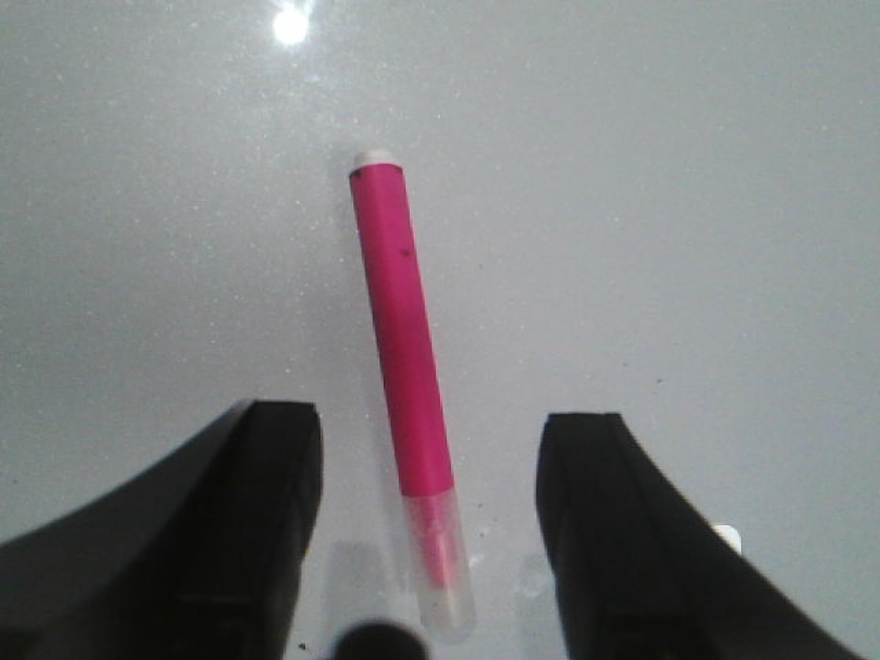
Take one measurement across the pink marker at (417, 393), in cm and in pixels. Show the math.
True span ≈ 1.5 cm
Edges: (387, 399), (439, 390)
Span in pixels = √((439 - 387)² + (399 - 390)²) = 53 px
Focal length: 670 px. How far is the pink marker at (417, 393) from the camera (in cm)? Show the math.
Depth = focal length · true span / span in pixels = 670 · 1.5 / 53 = 19.0 cm
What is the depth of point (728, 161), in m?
0.213
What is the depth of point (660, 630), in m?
0.071
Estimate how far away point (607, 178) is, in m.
0.209
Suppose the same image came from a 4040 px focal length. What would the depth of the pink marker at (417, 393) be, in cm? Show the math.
Depth = focal length · true span / span in pixels = 4040 · 1.5 / 53 = 114.3 cm
